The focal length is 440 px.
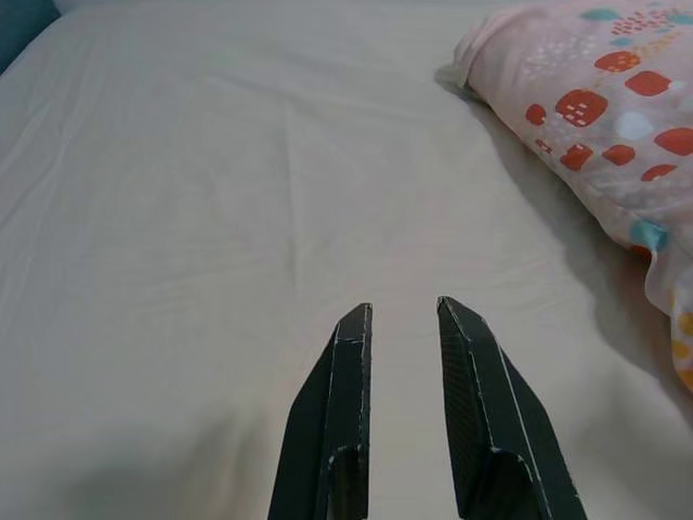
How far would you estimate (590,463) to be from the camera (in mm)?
280

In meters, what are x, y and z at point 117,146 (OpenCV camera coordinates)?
(-0.251, -0.121, 0.473)

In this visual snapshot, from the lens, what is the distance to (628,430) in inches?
11.56

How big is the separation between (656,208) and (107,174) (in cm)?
48.5

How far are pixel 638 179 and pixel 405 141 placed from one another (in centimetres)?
23.5

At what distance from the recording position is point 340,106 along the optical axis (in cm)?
53.9

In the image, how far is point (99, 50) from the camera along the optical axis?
2.012ft

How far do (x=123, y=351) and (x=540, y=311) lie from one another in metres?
0.319

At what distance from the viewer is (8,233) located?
0.382 m

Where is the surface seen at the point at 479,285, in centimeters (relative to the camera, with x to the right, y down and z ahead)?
(10.8, 2.2, 37.2)

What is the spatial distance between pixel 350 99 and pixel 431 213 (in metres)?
0.214

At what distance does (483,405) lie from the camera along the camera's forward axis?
0.239ft

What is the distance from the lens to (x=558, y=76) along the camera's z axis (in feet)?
1.412

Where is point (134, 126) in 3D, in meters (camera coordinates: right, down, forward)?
(-0.245, -0.151, 0.498)

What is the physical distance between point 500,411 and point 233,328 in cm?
28.7

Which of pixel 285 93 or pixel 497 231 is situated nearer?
pixel 497 231

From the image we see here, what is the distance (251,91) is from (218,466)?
0.442 metres

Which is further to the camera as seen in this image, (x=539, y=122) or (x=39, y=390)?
(x=539, y=122)

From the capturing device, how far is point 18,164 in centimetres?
44.6

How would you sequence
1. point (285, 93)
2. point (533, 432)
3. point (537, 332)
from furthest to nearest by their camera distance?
point (285, 93)
point (537, 332)
point (533, 432)

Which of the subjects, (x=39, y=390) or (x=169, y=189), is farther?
(x=169, y=189)

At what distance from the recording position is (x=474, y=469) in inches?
2.77

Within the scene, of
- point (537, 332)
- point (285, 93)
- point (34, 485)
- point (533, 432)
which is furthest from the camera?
point (285, 93)
